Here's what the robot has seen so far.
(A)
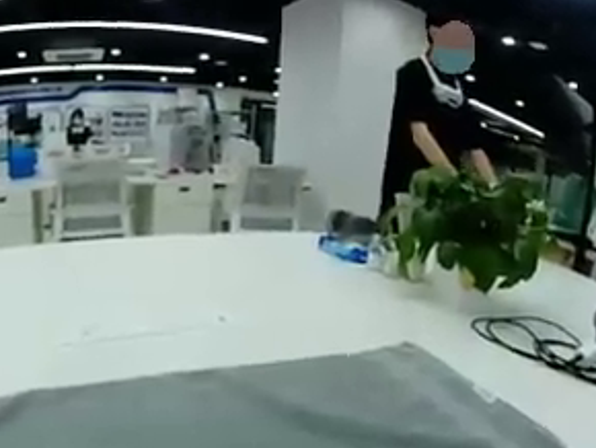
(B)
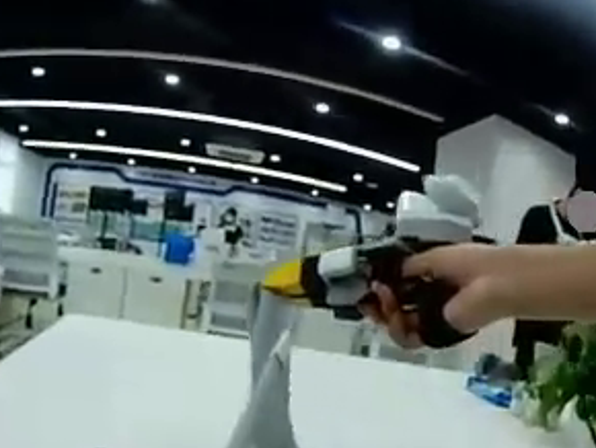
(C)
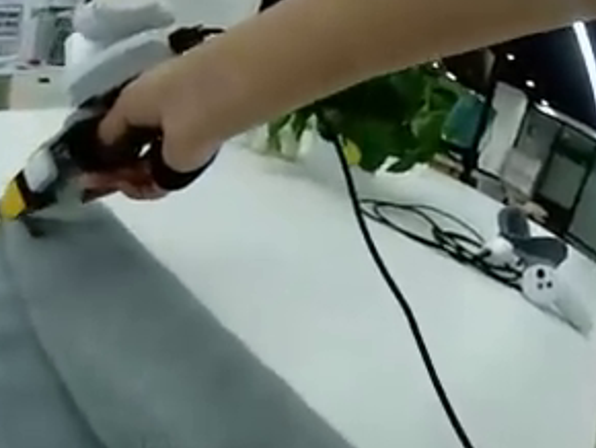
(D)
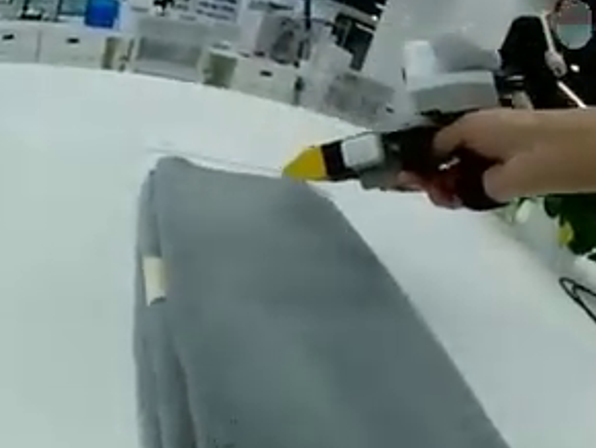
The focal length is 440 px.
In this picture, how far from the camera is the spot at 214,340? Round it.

19cm

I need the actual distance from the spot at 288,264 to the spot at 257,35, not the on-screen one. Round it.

355cm

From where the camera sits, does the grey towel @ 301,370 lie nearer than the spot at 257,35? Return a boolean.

true

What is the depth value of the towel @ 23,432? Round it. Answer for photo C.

14cm

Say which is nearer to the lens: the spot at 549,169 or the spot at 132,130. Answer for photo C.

the spot at 132,130

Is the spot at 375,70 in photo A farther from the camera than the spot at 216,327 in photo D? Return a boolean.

true

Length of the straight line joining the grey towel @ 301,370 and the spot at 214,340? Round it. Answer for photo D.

4cm

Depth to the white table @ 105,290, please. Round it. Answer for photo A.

72cm

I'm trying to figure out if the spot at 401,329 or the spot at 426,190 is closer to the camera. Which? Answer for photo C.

the spot at 401,329

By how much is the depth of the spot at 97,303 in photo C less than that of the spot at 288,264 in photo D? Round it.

6cm

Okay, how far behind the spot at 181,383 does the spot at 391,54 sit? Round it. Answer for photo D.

351cm

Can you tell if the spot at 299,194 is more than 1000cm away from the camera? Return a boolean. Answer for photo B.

false

